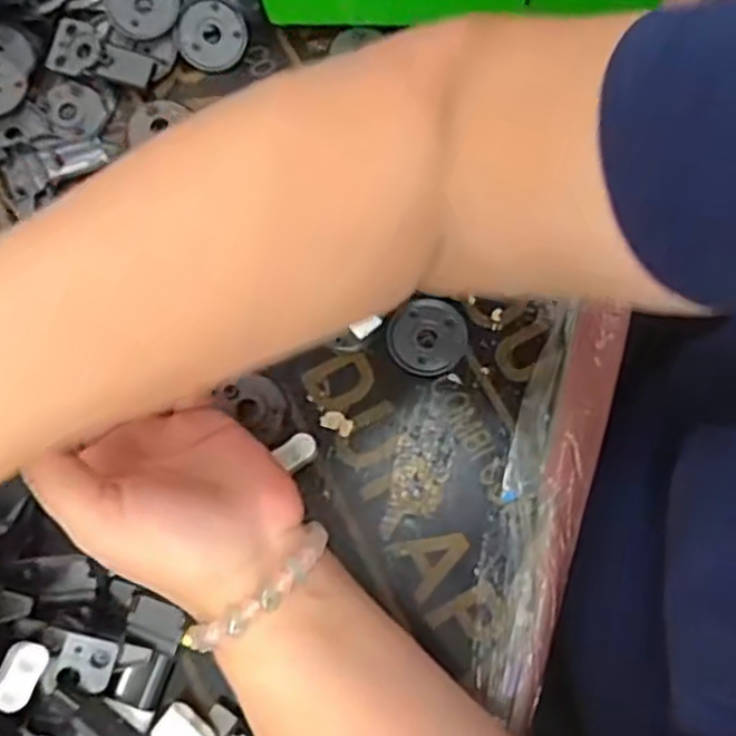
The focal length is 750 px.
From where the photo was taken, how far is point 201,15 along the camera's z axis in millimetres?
464

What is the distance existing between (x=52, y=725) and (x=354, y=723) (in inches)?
5.89

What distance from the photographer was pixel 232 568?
30.6cm

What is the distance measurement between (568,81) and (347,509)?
0.235 meters

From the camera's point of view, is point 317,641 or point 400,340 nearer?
point 317,641

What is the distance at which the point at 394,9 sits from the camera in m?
0.445

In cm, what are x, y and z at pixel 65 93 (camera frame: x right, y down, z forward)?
(-18.1, -16.6, 46.3)

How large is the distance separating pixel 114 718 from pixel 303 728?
0.321 feet

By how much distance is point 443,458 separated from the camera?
402 millimetres

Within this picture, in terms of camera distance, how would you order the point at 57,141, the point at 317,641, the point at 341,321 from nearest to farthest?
the point at 341,321
the point at 317,641
the point at 57,141

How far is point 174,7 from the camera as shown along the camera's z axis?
0.462 metres

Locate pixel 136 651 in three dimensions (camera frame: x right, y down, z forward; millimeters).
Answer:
(-105, 130, 360)

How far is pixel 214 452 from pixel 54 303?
0.142 m

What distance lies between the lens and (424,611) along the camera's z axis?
0.379 meters

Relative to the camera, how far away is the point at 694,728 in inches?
10.62

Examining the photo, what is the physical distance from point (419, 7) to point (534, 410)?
0.249m

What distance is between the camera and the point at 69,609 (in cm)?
36.7

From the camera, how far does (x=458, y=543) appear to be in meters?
0.386

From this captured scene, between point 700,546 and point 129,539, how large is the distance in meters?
0.219

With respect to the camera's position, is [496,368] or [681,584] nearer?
[681,584]

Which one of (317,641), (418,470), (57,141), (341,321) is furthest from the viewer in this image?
(57,141)

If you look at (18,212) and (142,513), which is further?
(18,212)

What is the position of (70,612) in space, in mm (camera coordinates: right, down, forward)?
(-137, 113, 367)
